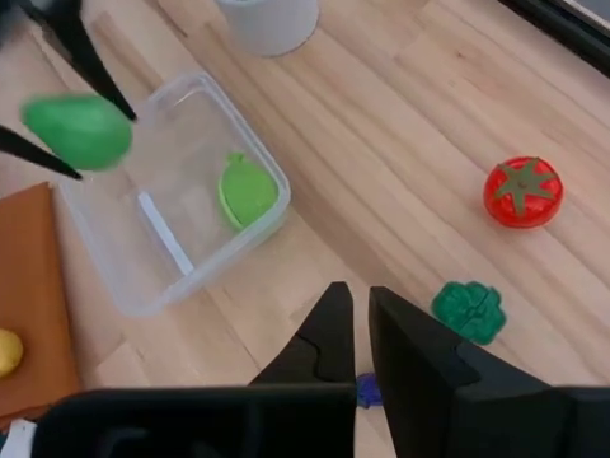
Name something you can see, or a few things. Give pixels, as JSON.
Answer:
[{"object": "clear tupperware", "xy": [113, 265]}]

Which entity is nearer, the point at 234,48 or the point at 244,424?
the point at 244,424

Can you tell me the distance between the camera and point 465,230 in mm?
341

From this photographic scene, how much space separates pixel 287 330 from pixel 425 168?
0.609 feet

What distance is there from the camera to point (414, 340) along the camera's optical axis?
73 millimetres

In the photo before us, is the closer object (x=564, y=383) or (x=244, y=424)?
(x=244, y=424)

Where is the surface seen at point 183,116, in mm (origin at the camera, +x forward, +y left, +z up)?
(422, 123, 114)

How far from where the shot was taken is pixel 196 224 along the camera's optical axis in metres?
0.404

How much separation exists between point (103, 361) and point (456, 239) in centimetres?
34.1

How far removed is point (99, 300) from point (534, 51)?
47.3 cm

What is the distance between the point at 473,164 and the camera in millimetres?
354

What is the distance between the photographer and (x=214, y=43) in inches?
18.22

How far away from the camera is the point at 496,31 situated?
1.252ft

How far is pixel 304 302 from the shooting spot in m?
0.359

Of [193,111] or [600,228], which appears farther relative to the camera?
[193,111]

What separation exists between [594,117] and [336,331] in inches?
14.59

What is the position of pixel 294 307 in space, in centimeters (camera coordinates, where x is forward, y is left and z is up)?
(36.0, 0.9, -6.8)

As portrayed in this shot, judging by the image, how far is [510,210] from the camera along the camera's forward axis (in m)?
0.300
